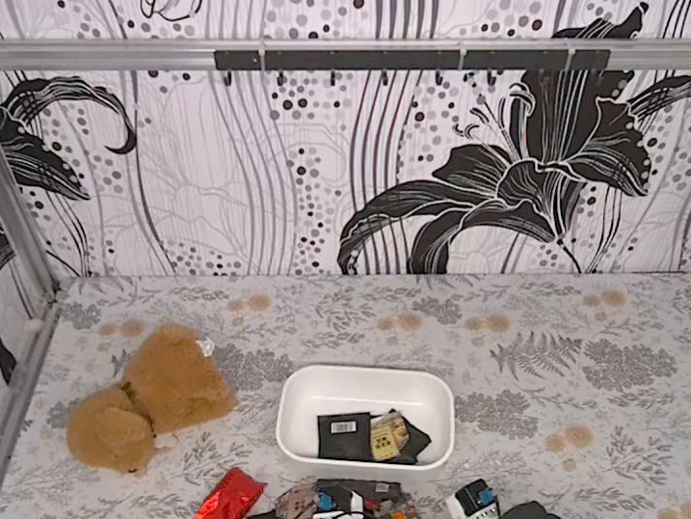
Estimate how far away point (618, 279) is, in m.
1.250
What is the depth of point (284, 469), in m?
1.002
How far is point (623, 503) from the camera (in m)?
0.967
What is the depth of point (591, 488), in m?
0.985
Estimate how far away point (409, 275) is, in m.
1.260
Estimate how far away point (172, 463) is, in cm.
101.6
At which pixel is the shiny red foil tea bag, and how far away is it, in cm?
(225, 506), 94.3 cm
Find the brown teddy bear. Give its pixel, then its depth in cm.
(174, 381), 97.1 cm
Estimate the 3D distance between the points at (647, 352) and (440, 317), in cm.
33.6
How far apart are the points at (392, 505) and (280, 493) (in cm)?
15.8
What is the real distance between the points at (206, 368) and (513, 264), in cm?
58.8
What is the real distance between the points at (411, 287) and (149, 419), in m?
0.508
